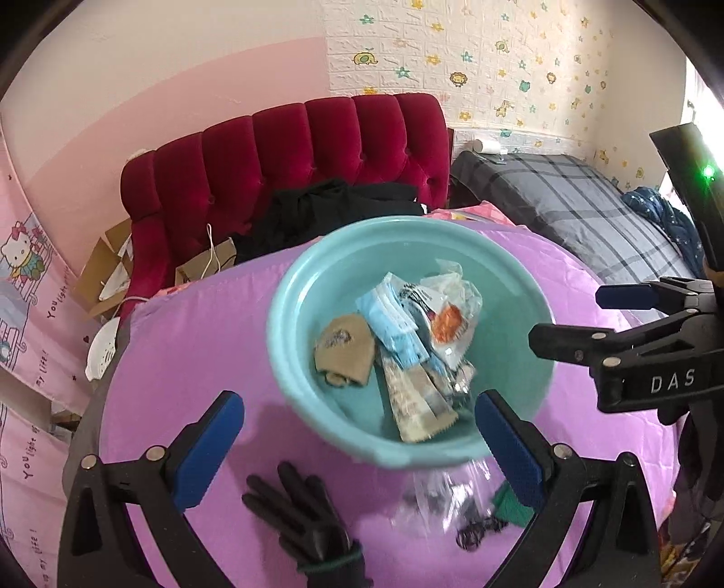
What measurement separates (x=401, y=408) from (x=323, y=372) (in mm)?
82

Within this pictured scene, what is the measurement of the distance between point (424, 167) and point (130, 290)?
1134 millimetres

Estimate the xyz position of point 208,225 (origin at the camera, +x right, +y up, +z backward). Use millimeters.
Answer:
(-479, 283, -776)

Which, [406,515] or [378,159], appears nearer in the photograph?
[406,515]

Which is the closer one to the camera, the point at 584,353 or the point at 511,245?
the point at 584,353

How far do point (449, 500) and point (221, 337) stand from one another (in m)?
0.326

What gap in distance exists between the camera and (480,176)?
1018 millimetres

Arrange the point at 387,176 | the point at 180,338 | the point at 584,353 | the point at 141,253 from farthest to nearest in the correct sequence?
the point at 387,176
the point at 141,253
the point at 180,338
the point at 584,353

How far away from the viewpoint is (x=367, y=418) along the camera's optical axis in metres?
0.266

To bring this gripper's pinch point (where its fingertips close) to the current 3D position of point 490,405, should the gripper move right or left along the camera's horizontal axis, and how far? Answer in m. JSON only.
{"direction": "right", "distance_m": 0.052}

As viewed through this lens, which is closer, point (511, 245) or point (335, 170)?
point (511, 245)

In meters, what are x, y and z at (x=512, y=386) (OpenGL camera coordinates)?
(0.145, -0.068, -0.224)

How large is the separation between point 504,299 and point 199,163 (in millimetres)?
940

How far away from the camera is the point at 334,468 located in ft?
0.796

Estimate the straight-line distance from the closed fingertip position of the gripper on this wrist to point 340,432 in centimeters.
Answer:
6.9

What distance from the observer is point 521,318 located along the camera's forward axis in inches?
10.06

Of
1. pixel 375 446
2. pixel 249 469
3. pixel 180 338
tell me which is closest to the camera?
pixel 375 446

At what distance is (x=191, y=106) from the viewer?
64.3cm

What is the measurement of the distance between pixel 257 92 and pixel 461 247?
3.051ft

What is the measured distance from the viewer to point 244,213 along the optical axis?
857 mm

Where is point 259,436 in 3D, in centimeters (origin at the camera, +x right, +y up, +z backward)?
(-10.3, -12.9, -25.9)

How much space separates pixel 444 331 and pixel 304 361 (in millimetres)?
142

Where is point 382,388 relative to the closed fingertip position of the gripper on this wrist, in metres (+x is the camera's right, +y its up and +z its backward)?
(0.028, -0.046, -0.160)

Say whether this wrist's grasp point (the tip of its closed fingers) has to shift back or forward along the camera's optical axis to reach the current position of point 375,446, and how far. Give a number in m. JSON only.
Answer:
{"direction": "forward", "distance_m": 0.042}

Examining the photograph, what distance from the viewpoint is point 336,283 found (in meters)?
0.315

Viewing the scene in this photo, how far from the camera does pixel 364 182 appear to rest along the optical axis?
0.924 metres

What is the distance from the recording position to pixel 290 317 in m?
0.254
